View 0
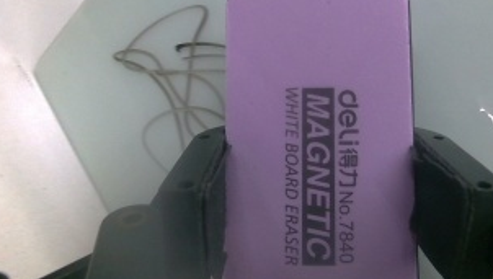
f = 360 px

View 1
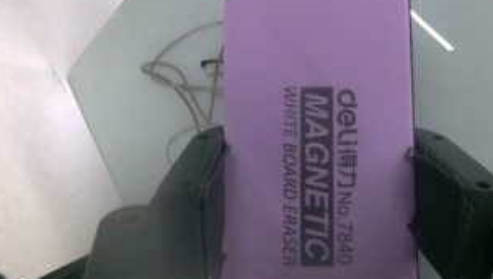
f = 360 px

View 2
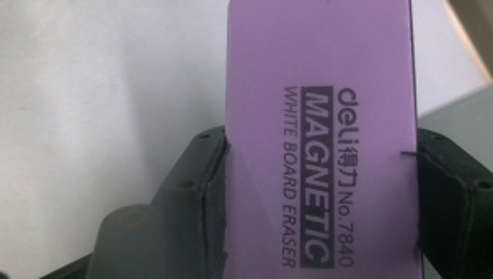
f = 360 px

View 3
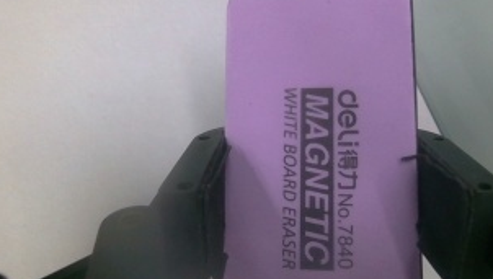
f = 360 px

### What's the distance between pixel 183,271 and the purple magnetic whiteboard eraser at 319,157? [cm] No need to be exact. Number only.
4

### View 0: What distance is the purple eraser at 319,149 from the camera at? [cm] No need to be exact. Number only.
8

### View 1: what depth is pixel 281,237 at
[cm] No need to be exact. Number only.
8

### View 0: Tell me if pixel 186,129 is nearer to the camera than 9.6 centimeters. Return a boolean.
false

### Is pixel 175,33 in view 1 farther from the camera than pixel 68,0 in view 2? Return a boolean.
true

